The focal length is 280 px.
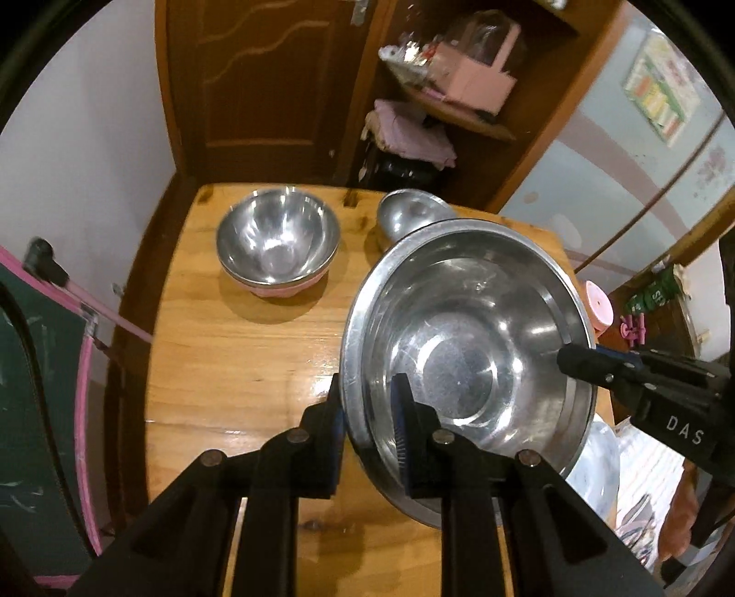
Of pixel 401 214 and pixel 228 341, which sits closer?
pixel 228 341

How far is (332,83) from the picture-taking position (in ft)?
2.88

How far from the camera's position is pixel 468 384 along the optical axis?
159 millimetres

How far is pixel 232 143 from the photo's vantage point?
106.4 centimetres

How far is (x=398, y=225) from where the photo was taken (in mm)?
329

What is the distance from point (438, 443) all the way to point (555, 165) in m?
0.87

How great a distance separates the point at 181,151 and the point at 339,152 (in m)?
0.81

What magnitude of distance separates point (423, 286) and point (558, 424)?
0.12 meters

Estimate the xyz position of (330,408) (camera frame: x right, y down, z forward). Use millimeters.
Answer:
(-12, 34, 94)

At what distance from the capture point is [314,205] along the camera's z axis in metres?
0.28

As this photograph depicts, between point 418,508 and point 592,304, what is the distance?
1.36 m

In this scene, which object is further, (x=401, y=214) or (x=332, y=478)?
(x=401, y=214)

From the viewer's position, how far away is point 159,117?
2.471ft

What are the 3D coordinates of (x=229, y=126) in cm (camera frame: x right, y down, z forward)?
(-62.1, -84.0, 97.7)

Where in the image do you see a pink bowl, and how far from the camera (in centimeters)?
(278, 244), 28.4 centimeters

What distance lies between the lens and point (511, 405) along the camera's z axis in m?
0.15

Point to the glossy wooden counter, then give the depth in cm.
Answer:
(239, 368), 25.5 cm

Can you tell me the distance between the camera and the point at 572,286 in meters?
0.14

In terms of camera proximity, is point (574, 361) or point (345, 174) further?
point (345, 174)
